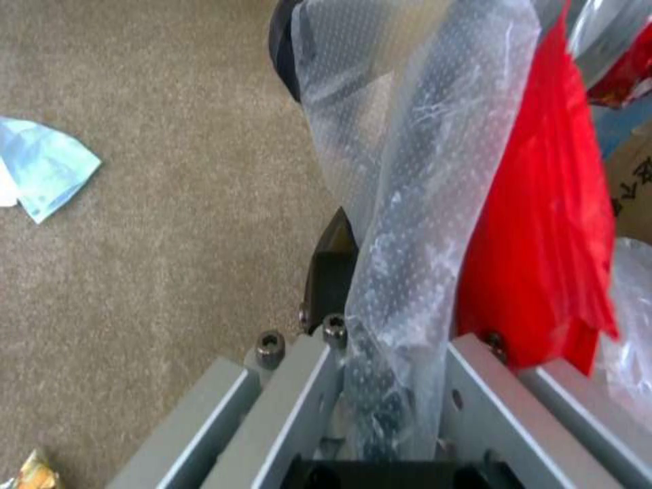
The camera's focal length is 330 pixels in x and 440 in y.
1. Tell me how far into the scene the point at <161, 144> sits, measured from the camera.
~0.434 meters
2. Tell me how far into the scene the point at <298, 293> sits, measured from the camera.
~0.394 meters
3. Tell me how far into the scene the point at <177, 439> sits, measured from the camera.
~0.065 meters
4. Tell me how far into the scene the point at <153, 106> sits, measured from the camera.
~0.451 meters
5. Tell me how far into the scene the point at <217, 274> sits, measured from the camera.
~0.388 meters
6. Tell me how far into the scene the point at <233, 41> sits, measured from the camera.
~0.511 meters
